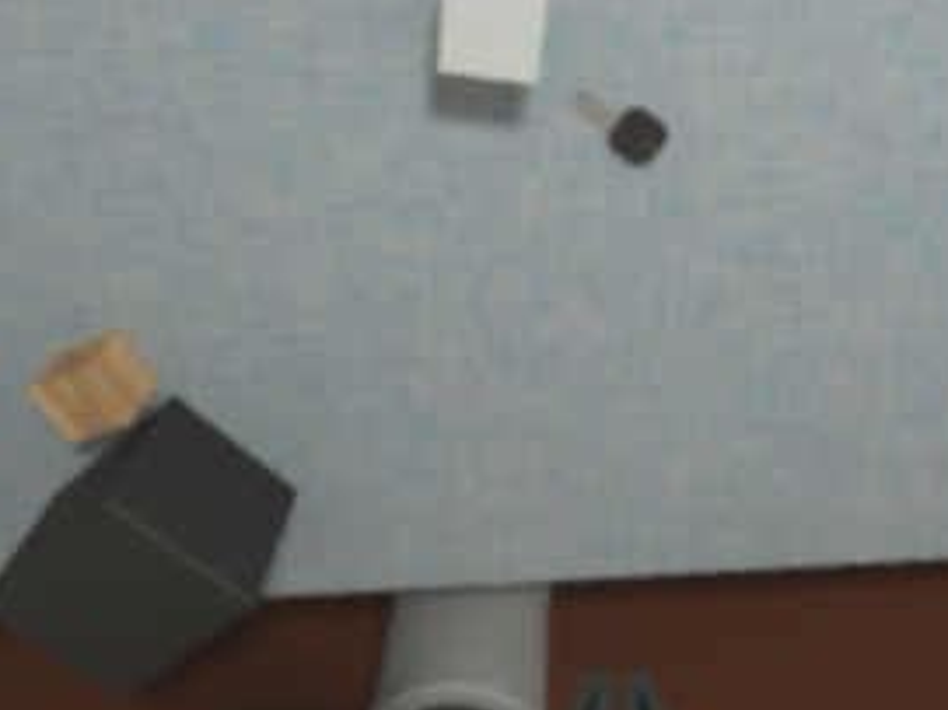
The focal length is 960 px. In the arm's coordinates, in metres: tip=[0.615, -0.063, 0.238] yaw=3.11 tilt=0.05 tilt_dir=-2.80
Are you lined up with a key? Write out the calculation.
Key: pixel (627, 131)
Where the gripper would land: (587, 62)
Gap right in the image ≈ 0.015 m
Gap up in the image ≈ -0.025 m
Image right, in the arm's axes = (cos(yaw), sin(yaw)) = (cos(3.11), sin(3.11)) = (-1.000, 0.032)
Image up, in the arm's axes = (-sin(yaw), cos(yaw)) = (-0.032, -1.000)
Move = gap right × image right + gap up × image up = 0.015 × (-1.000, 0.032) + (-0.025) × (-0.032, -1.000) = (-0.014, 0.025) m
New position = tip + move = (0.615, -0.063) + (-0.014, 0.025) = (0.601, -0.038) m
Length of the move = √((-0.014)² + 0.025²) = 0.029 m
Lined up (within 0.02 m)? 0.029 ≥ 0.02, so no
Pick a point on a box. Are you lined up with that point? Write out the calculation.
Box: pixel (145, 550)
Where the gripper would land: (587, 62)
Gap right in the image ≈ -0.167 m
Gap up in the image ≈ -0.163 m
Image right, in the arm's axes = (cos(yaw), sin(yaw)) = (cos(3.11), sin(3.11)) = (-1.000, 0.032)
Image up, in the arm's axes = (-sin(yaw), cos(yaw)) = (-0.032, -1.000)
Move = gap right × image right + gap up × image up = -0.167 × (-1.000, 0.032) + (-0.163) × (-0.032, -1.000) = (0.172, 0.158) m
New position = tip + move = (0.615, -0.063) + (0.172, 0.158) = (0.787, 0.095) m
Length of the move = √(0.172² + 0.158²) = 0.234 m
Lined up (within 0.02 m)? 0.234 ≥ 0.02, so no
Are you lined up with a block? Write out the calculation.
Block: pixel (491, 19)
Where the gripper would land: (587, 62)
Gap right in the image ≈ -0.031 m
Gap up in the image ≈ 0.024 m
Image right, in the arm's axes = (cos(yaw), sin(yaw)) = (cos(3.11), sin(3.11)) = (-1.000, 0.032)
Image up, in the arm's axes = (-sin(yaw), cos(yaw)) = (-0.032, -1.000)
Move = gap right × image right + gap up × image up = -0.031 × (-1.000, 0.032) + 0.024 × (-0.032, -1.000) = (0.030, -0.025) m
New position = tip + move = (0.615, -0.063) + (0.030, -0.025) = (0.645, -0.088) m
Length of the move = √(0.030² + (-0.025)²) = 0.039 m
Lined up (within 0.02 m)? 0.039 ≥ 0.02, so no
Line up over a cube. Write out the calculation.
Cube: pixel (92, 386)
Where the gripper would land: (587, 62)
Gap right in the image ≈ -0.191 m
Gap up in the image ≈ -0.116 m
Image right, in the arm's axes = (cos(yaw), sin(yaw)) = (cos(3.11), sin(3.11)) = (-1.000, 0.032)
Image up, in the arm's axes = (-sin(yaw), cos(yaw)) = (-0.032, -1.000)
Move = gap right × image right + gap up × image up = -0.191 × (-1.000, 0.032) + (-0.116) × (-0.032, -1.000) = (0.195, 0.110) m
New position = tip + move = (0.615, -0.063) + (0.195, 0.110) = (0.810, 0.047) m
Length of the move = √(0.195² + 0.110²) = 0.224 m
Lined up already (within 0.02 m)? 0.224 ≥ 0.02, so no
